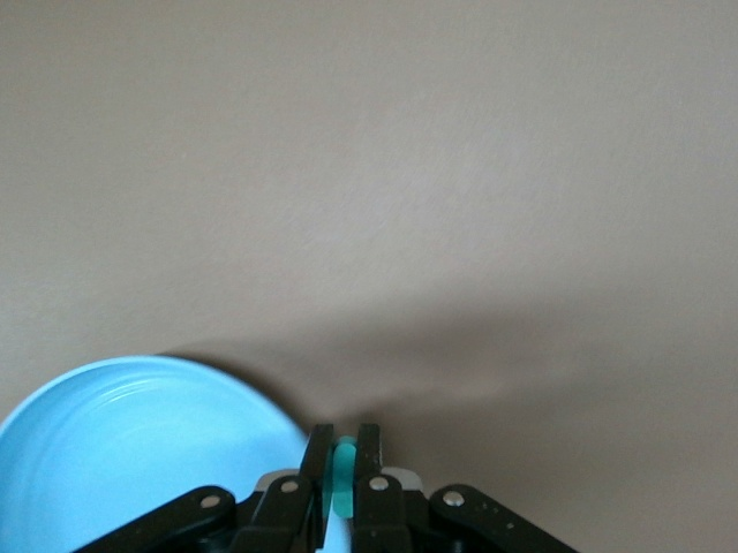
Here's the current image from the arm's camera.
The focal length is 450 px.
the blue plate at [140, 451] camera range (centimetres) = 23.6
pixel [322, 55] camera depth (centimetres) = 22.6
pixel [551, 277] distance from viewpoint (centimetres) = 21.6
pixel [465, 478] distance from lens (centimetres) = 22.3
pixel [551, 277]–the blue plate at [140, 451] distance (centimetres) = 23.1
